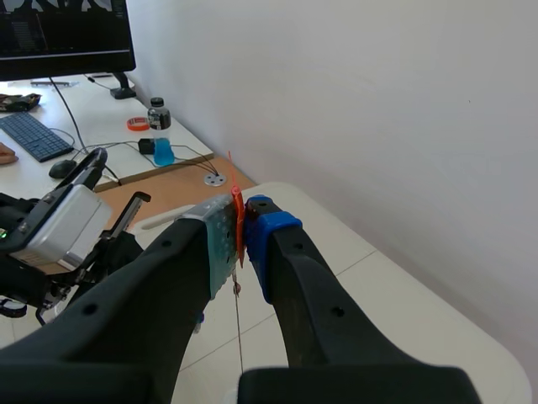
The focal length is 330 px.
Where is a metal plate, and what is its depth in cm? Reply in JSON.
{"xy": [212, 180], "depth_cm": 107.9}
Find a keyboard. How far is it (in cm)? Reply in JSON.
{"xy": [45, 146], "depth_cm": 111.0}
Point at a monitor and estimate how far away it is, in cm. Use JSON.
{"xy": [51, 38], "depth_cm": 114.7}
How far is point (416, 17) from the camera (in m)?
0.53
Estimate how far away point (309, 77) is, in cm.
75.6
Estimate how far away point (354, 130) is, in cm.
70.6
